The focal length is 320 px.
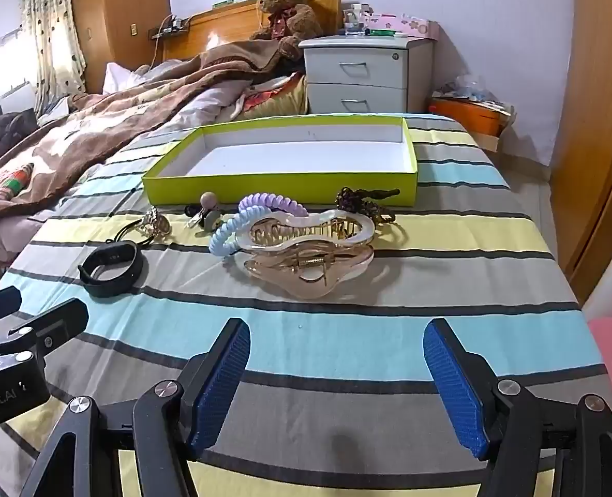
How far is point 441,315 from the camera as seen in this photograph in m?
0.179

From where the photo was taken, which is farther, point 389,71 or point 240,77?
point 240,77

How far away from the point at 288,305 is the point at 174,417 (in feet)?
0.440

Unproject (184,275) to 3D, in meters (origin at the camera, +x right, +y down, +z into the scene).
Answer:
(-0.093, 0.021, 0.232)

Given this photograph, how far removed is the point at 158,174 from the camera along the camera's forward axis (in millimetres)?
330

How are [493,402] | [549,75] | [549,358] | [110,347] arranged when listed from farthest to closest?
[549,75], [110,347], [549,358], [493,402]

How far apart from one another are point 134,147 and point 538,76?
146.3 cm

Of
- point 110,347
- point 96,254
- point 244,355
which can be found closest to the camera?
point 244,355

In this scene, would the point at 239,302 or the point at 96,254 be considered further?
the point at 96,254

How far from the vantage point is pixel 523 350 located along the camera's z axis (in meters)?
0.147

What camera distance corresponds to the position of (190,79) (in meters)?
1.059

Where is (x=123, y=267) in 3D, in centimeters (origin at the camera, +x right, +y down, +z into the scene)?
(-16.2, 1.7, 24.9)

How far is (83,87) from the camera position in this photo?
197.0cm

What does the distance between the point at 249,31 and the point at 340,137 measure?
1.596 metres

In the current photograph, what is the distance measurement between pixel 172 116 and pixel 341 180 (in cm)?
75.4

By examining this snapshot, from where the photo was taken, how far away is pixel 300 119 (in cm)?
38.1

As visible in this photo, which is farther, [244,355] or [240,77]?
[240,77]

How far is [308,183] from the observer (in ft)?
0.878

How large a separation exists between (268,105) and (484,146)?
81.6 centimetres

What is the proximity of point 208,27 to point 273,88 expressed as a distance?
3.562 ft

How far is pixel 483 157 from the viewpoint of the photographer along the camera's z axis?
0.325 meters

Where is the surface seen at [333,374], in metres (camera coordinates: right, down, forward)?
(0.014, 0.068, 0.161)

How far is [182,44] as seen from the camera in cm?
175.9
